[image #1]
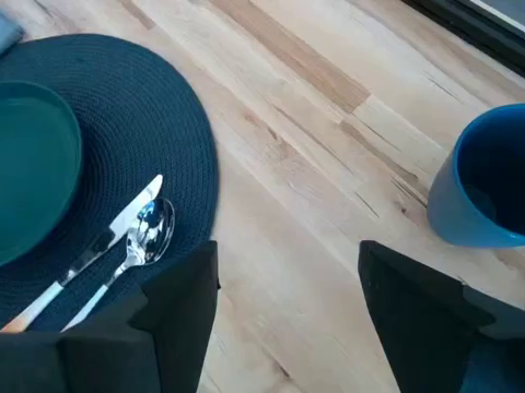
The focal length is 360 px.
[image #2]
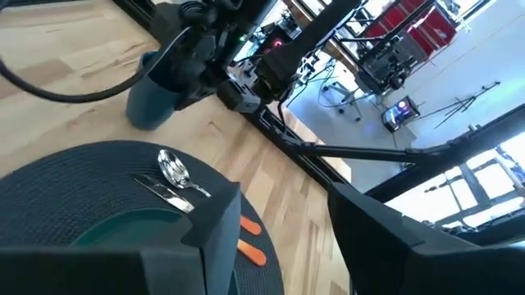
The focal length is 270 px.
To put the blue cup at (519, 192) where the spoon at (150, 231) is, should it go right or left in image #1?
left
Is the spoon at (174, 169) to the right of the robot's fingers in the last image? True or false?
false
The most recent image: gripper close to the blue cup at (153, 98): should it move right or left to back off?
right
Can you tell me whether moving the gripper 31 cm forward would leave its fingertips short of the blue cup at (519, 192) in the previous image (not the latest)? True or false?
false
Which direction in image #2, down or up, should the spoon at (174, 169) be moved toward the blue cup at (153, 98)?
up
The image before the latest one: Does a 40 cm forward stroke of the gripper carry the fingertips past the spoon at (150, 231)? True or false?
true
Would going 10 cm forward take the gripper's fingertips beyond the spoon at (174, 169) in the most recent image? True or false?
false
